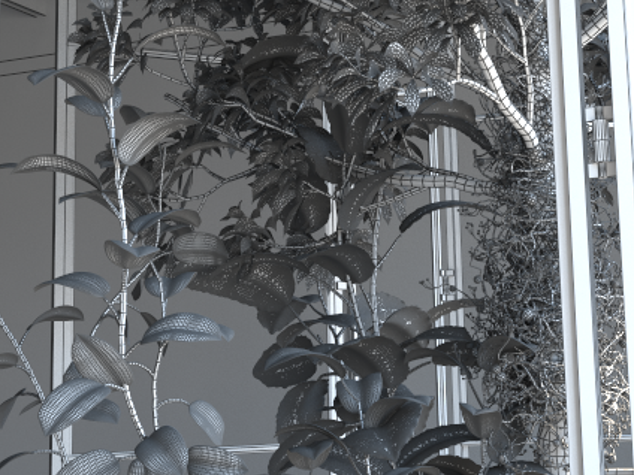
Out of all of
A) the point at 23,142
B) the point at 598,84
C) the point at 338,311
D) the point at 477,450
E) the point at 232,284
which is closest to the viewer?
the point at 232,284

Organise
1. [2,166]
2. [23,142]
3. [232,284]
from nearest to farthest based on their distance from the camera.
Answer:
[2,166] < [232,284] < [23,142]

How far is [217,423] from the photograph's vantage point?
2.34m

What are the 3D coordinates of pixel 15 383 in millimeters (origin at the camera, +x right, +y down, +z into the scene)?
(-2090, 1013, 9622)

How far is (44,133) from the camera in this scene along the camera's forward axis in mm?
9757

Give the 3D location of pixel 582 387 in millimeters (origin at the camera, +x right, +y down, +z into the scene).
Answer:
(385, 219, 1906)

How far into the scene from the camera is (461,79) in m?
2.58

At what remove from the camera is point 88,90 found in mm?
2170

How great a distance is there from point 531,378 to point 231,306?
20.5 ft

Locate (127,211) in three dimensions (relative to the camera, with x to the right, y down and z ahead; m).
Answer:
(-0.31, -0.04, 2.26)

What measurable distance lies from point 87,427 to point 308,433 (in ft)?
21.2

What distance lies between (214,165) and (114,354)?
23.0ft

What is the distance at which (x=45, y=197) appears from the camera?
968 cm

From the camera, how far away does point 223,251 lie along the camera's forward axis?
9.24 ft

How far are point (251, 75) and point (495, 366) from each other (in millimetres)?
998

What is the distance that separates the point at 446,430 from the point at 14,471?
278 inches

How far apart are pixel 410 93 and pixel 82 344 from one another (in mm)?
677

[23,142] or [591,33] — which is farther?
[23,142]

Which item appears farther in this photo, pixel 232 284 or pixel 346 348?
pixel 232 284

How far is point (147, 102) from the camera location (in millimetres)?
9396

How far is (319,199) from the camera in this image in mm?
3442

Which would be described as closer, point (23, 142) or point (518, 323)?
point (518, 323)

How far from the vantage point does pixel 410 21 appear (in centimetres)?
240
